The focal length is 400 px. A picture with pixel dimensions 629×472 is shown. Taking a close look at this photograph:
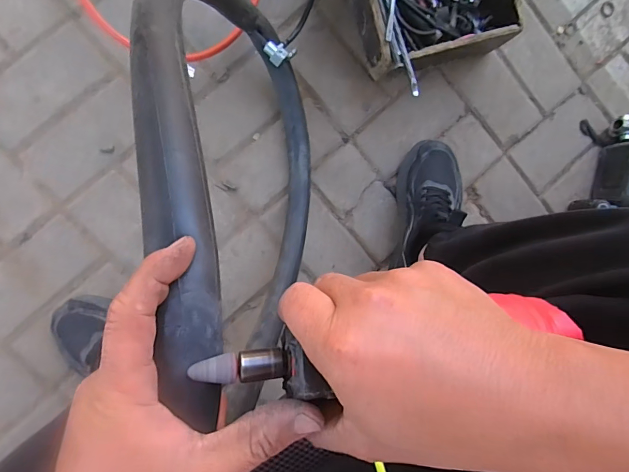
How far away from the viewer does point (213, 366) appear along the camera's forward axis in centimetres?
19.5

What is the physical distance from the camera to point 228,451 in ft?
0.606

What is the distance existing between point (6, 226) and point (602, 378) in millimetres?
735

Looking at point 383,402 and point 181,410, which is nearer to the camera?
point 383,402

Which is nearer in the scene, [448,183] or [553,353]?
[553,353]

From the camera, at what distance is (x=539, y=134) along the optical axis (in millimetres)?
670

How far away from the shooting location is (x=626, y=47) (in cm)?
66.8

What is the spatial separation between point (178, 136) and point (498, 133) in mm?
590

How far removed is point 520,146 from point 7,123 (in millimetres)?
803

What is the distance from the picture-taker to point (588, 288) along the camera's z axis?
26.1 cm

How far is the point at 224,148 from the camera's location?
635 millimetres

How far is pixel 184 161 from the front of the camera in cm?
23.1

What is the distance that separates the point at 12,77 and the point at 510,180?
79.0 cm

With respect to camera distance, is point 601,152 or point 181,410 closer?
point 181,410

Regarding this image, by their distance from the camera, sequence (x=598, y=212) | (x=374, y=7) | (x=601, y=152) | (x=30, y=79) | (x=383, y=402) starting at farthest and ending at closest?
(x=601, y=152)
(x=30, y=79)
(x=374, y=7)
(x=598, y=212)
(x=383, y=402)

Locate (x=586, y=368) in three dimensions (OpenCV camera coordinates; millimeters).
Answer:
(108, 53, 156)

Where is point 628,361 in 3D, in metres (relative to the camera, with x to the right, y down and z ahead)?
(0.132, 0.053, 0.164)

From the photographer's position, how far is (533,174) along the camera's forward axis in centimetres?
68.1

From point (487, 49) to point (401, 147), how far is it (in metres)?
0.208

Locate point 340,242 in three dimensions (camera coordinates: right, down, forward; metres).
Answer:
(0.043, 0.010, 0.659)

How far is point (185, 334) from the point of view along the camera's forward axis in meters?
0.200

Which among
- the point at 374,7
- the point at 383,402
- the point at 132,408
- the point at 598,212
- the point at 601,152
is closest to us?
the point at 383,402

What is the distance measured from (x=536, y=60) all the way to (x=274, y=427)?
72.2cm
